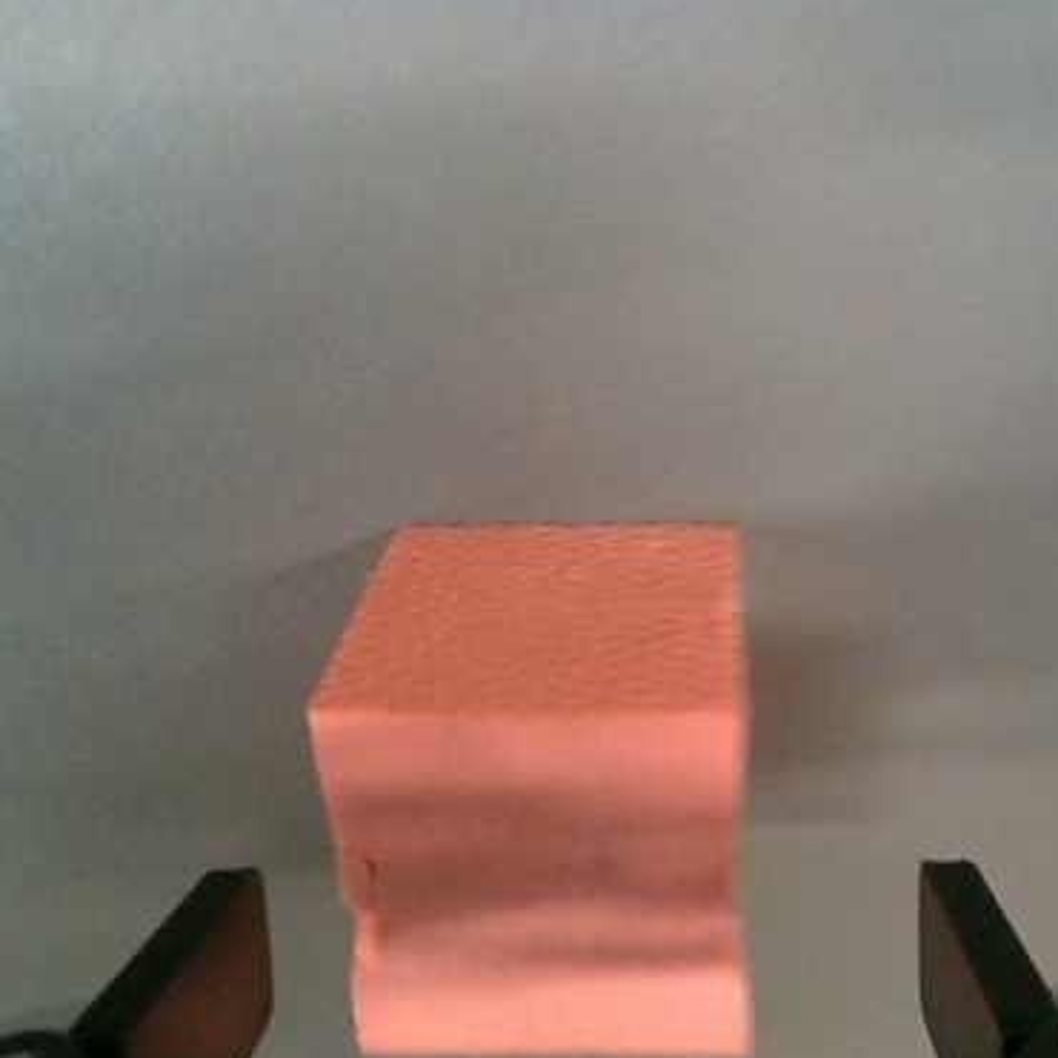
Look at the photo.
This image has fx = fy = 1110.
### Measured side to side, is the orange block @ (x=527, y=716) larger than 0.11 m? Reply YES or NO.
NO

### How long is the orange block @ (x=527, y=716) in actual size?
Roughly 0.079 m at its longest.

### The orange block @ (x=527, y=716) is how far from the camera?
Looks like 0.138 m.

